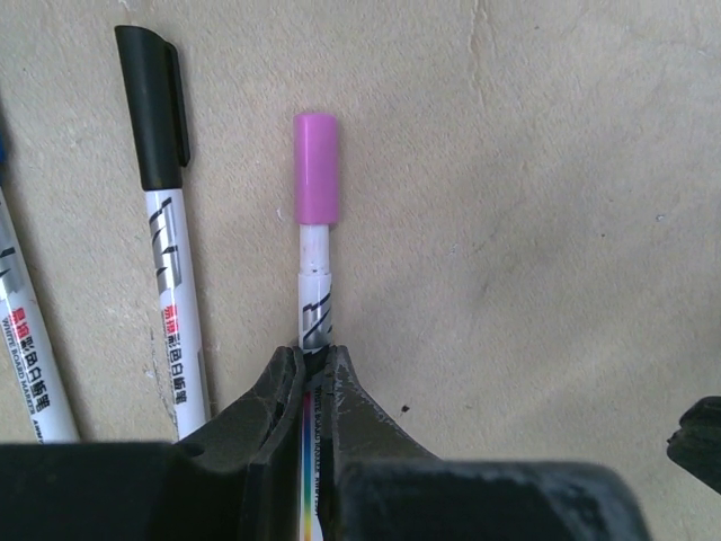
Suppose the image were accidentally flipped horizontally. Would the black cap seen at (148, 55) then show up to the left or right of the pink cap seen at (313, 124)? right
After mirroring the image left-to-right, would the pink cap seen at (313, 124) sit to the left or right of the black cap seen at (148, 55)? left
